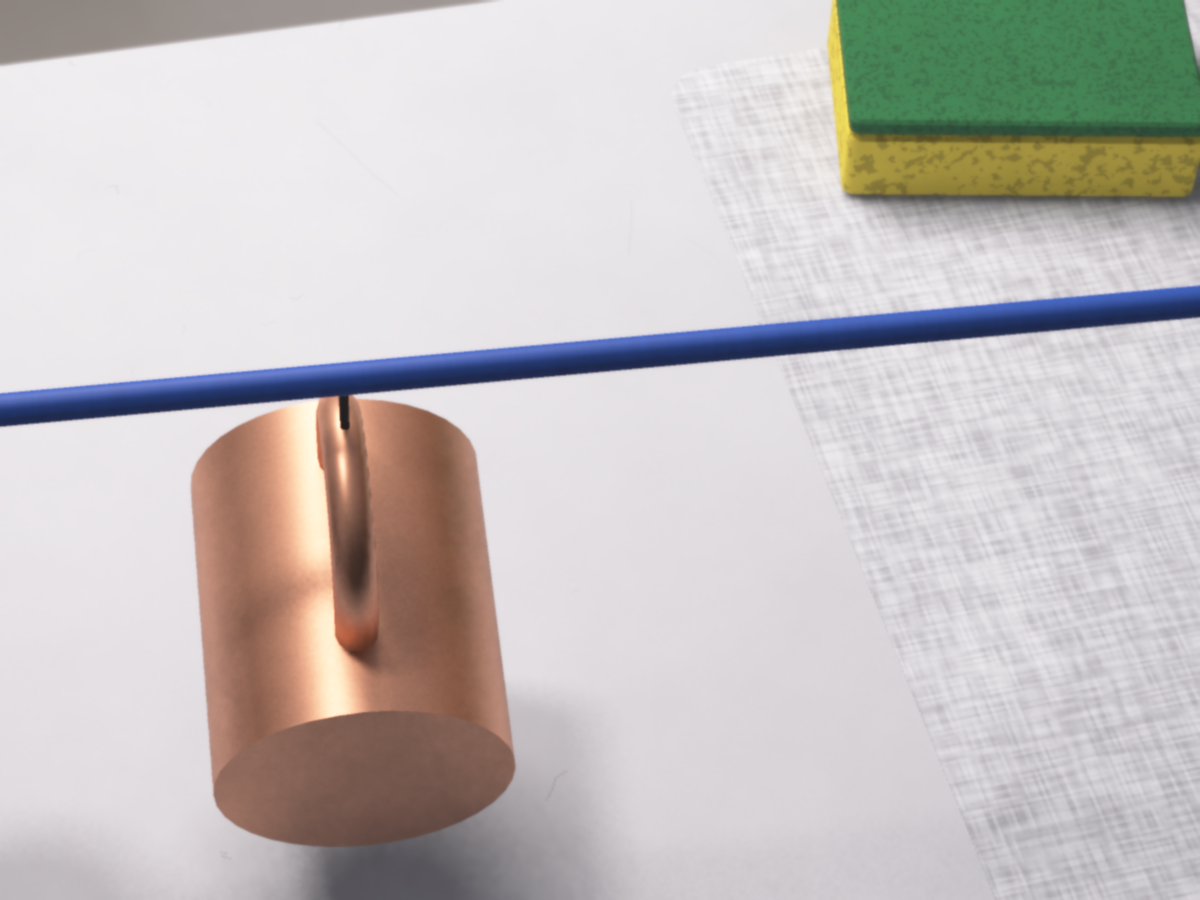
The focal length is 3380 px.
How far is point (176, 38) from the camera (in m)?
2.361
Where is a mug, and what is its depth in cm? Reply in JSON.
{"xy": [348, 626], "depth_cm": 74.2}
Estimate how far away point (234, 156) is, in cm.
100.4
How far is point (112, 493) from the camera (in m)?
0.918
